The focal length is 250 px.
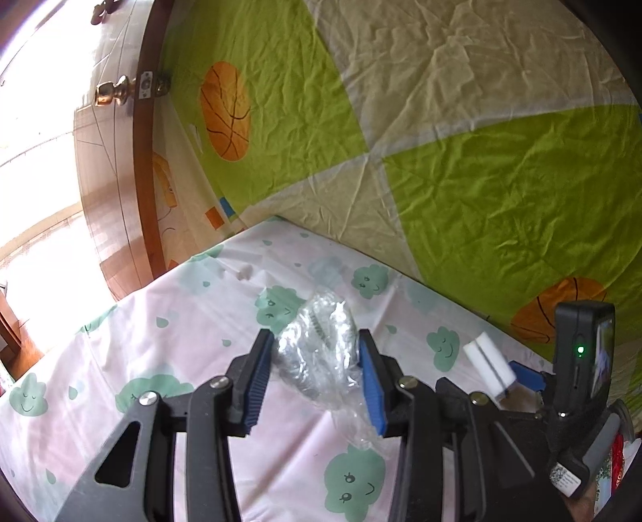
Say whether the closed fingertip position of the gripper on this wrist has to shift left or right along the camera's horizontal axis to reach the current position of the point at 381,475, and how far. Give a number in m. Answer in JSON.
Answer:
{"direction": "right", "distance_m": 0.048}

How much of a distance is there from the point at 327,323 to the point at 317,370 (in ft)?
0.08

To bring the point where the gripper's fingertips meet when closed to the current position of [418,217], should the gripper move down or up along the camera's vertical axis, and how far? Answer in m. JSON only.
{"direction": "up", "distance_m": 0.095}

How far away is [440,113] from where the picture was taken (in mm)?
169

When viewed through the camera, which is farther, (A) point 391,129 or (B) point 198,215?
(B) point 198,215

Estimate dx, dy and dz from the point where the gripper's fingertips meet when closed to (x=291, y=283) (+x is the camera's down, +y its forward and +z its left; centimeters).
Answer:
(-2.5, 13.4, 2.4)

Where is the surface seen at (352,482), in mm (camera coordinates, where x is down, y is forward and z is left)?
(140, 119, -26)

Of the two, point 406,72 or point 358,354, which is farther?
point 406,72

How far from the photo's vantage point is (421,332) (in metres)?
0.25

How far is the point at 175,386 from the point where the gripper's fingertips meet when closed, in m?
0.12

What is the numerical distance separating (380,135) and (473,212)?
120 mm

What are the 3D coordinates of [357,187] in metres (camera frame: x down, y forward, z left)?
(-0.097, 0.259, -0.049)

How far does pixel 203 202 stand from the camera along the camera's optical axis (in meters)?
0.45

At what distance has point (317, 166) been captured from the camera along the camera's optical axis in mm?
272

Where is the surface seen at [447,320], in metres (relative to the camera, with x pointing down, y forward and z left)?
(0.057, 0.271, -0.168)

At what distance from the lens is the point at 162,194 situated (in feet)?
1.59

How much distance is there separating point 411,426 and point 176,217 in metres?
0.61

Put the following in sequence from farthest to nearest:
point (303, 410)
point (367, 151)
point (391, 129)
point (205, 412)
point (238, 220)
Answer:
point (238, 220), point (367, 151), point (391, 129), point (303, 410), point (205, 412)

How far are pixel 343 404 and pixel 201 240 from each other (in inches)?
19.55

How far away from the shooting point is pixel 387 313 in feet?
0.85

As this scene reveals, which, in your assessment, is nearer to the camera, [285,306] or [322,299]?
[322,299]

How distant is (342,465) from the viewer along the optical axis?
0.425ft

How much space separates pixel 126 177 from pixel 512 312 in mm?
706

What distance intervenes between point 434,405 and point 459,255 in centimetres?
22.0

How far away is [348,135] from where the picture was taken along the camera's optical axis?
22.9 cm

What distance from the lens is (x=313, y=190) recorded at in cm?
29.8

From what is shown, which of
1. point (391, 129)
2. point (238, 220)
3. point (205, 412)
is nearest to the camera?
point (205, 412)
